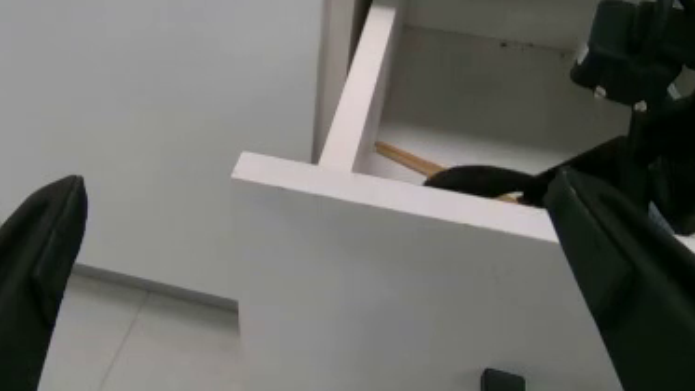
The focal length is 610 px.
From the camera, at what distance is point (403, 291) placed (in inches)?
11.74

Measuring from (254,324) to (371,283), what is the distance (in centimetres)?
8.6

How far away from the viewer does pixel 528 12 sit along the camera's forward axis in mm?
652

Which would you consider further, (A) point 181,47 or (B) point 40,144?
(B) point 40,144

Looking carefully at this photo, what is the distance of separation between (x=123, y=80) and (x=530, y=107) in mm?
375

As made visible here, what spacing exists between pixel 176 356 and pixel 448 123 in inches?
17.59

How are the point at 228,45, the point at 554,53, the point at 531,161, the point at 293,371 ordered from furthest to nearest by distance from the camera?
the point at 554,53, the point at 531,161, the point at 228,45, the point at 293,371

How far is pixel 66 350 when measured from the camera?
74.5 cm

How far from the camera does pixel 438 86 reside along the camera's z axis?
2.012 ft

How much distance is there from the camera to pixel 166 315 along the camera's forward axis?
30.88 inches

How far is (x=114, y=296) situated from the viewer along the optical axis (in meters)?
0.797

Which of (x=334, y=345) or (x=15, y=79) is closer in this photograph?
(x=334, y=345)

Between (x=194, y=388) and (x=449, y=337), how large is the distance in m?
0.503

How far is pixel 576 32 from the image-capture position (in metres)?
0.665

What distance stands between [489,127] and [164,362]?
0.481 m

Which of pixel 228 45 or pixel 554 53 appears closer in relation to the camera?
pixel 228 45

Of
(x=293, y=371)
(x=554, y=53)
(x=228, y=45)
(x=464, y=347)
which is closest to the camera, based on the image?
(x=464, y=347)

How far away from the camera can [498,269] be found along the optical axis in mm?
274

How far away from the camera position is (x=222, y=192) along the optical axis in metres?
0.582

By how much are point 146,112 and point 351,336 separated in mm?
308

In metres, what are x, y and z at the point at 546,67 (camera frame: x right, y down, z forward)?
(0.198, -0.128, 0.652)

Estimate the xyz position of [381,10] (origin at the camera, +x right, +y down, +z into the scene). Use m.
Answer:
(0.021, -0.130, 0.441)

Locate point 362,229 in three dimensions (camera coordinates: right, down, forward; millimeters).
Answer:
(5, 16, 272)
